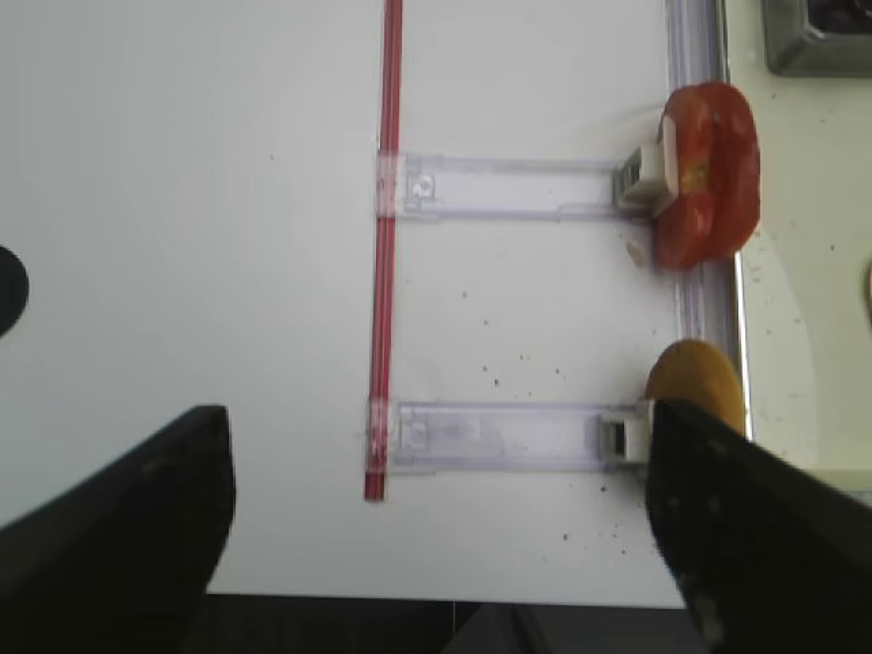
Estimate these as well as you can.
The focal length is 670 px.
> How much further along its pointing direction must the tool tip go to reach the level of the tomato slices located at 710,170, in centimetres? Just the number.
21.4
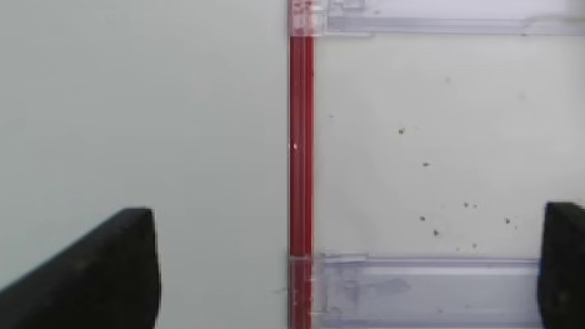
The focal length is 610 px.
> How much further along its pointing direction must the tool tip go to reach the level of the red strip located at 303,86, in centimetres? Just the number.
14.9
